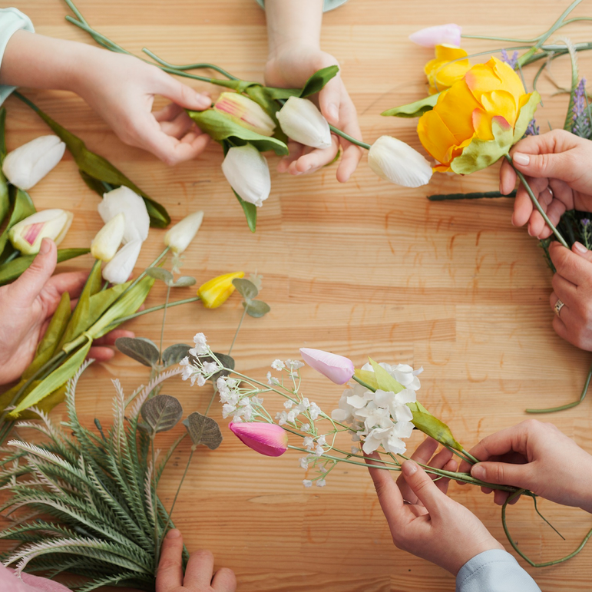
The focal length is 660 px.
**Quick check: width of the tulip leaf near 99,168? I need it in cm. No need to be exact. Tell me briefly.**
The tulip leaf near 99,168 measures 3 centimeters across.

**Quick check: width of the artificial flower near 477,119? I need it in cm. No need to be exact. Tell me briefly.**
The artificial flower near 477,119 measures 10 centimeters across.

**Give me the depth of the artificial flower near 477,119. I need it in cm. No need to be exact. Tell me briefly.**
The range from the camera to the artificial flower near 477,119 is 57 centimeters.

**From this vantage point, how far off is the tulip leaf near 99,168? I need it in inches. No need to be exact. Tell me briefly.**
The tulip leaf near 99,168 appears at a camera distance of 28 inches.

